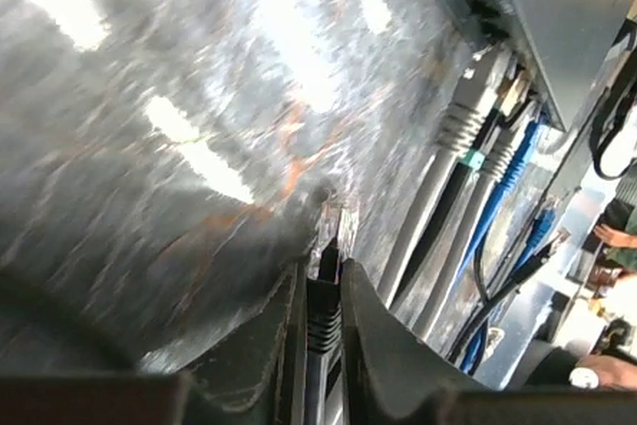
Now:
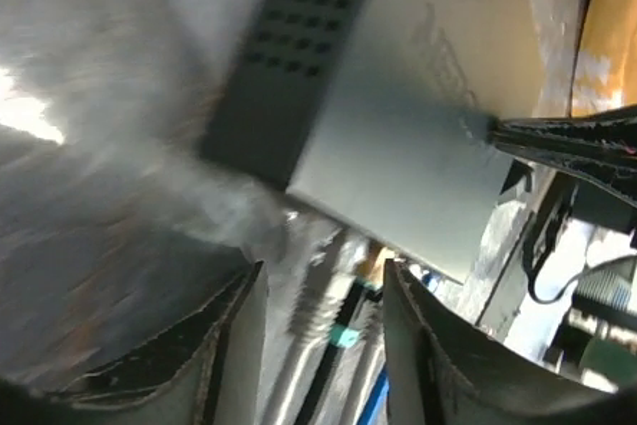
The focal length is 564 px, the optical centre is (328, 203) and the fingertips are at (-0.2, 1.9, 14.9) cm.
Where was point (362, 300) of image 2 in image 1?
[493, 126]
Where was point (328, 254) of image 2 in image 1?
[477, 70]
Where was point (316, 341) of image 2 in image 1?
[458, 153]
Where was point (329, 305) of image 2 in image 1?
[475, 119]
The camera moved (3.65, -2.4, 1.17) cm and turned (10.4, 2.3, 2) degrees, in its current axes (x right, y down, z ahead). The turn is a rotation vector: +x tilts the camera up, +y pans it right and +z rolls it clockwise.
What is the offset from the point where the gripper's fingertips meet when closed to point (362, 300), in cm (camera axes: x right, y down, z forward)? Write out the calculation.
In image 1: (493, 126)
Lens distortion: small
Without the rotation = (493, 126) rotated by (-10.4, -2.3, -2) degrees = (466, 224)
Shift in x = 466 − 362 = 104 px
Pixels from centre = 466 − 328 = 138 px
Depth = (focal length × move right − pixels from centre × move ahead) ÷ shift = (564 × 3.65 − 138 × 1.17) ÷ 104 = (2058.6 − 161.46) ÷ 104 = 1897.14 ÷ 104 = 18.2 cm
Right of the camera = (x − centre x) × depth ÷ focal length = (362 − 328) × 18.2 ÷ 564 = 1.1 cm
Down from the camera = (y − centre y) × depth ÷ focal length = (300 − 203) × 18.2 ÷ 564 = 3.1 cm
Offset = (right, down, depth) − fingertips = (1.1, 3.1, 18.2) − (-0.2, 1.9, 14.9) = (1.3, 1.2, 3.3) cm
Between the fingers? no
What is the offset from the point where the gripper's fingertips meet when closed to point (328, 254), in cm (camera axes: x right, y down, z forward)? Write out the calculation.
In image 1: (477, 70)
Lens distortion: small
Without the rotation = (477, 70) rotated by (-10.4, -2.3, -2) degrees = (447, 171)
Shift in x = 447 − 328 = 119 px
Pixels from centre = 447 − 328 = 119 px
Depth = (focal length × move right − pixels from centre × move ahead) ÷ shift = (564 × 3.65 − 119 × 1.17) ÷ 119 = (2058.6 − 139.23) ÷ 119 = 1919.37 ÷ 119 = 16.1 cm
Right of the camera = (x − centre x) × depth ÷ focal length = (328 − 328) × 16.1 ÷ 564 = 0.0 cm
Down from the camera = (y − centre y) × depth ÷ focal length = (254 − 203) × 16.1 ÷ 564 = 1.5 cm
Offset = (right, down, depth) − fingertips = (0.0, 1.5, 16.1) − (-0.2, 1.9, 14.9) = (0.2, -0.4, 1.2) cm
Between the fingers? maybe
